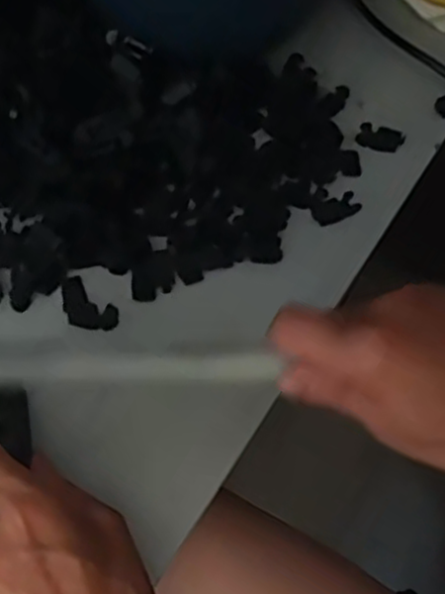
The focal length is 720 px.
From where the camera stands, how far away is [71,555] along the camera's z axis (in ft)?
0.852

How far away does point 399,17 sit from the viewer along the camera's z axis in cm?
55.4

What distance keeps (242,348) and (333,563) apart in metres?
0.199

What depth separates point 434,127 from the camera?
0.500 meters

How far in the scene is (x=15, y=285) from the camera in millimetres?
385

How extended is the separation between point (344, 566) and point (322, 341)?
217 mm

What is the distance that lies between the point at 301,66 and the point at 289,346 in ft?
0.848

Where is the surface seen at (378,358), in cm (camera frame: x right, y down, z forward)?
(6.0, 2.5, 28.8)

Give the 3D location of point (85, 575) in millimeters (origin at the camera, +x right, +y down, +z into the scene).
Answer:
(-52, 105, 261)

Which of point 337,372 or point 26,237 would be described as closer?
point 337,372

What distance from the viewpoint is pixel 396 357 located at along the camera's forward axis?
288mm

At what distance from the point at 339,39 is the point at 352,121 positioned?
68 millimetres

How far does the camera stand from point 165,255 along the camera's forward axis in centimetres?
40.8

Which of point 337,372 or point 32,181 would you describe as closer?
point 337,372

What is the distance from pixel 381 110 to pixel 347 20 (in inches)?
3.25

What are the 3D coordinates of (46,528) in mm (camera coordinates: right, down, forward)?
(-65, 86, 257)

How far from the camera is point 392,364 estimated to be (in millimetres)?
288

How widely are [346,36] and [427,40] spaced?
0.060m

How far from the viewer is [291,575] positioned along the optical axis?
1.427ft

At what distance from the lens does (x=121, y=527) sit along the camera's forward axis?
0.294m

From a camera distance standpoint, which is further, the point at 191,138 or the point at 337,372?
the point at 191,138
